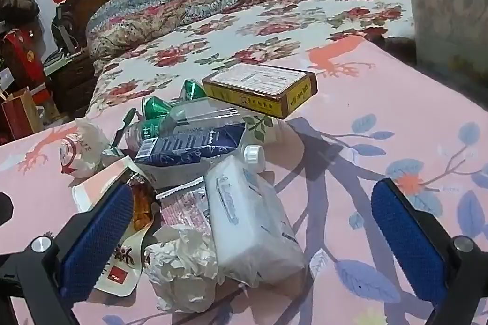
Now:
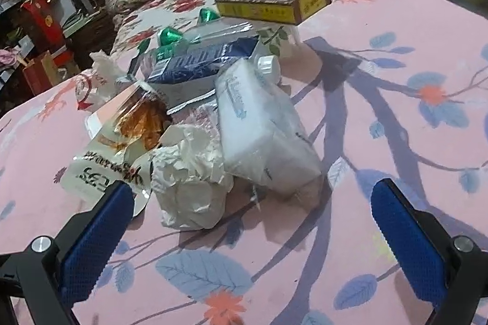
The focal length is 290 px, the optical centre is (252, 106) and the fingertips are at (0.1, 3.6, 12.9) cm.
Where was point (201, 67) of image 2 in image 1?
[188, 153]
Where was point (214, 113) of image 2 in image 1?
[202, 201]
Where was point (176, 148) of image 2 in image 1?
[171, 247]
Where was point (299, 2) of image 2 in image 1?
[287, 97]
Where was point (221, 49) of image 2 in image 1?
[208, 136]
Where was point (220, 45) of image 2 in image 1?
[207, 130]
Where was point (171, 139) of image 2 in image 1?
[166, 236]
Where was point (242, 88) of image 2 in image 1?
[233, 191]
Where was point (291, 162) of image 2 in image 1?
[279, 263]
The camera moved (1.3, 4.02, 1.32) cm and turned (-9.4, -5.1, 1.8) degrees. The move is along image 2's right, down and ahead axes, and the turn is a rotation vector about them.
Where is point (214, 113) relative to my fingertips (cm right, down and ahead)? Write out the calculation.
Match in image 1: (202, 201)
Lens distortion: too large to triangulate
Depth ≈ 26.4 cm
Right of the camera = (x − centre x) × depth ÷ focal length = (214 − 252) × 26.4 ÷ 290 = -3.5 cm
Down from the camera = (y − centre y) × depth ÷ focal length = (113 − 106) × 26.4 ÷ 290 = 0.6 cm
Offset = (right, down, depth) − fingertips = (-3.5, 0.6, 26.4) − (0.1, 3.6, 12.9) = (-3.6, -3.0, 13.5) cm
Would the fingertips close on that exact spot? no
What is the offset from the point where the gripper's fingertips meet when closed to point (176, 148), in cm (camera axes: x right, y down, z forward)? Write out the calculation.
Match in image 1: (171, 247)
Lens distortion: too large to triangulate
Depth ≈ 17.7 cm
Right of the camera ≈ -4.8 cm
Down from the camera ≈ 2.6 cm
Offset = (right, down, depth) − fingertips = (-4.8, 2.6, 17.7) − (0.1, 3.6, 12.9) = (-4.9, -1.0, 4.8) cm
Would the fingertips close on that exact spot? no
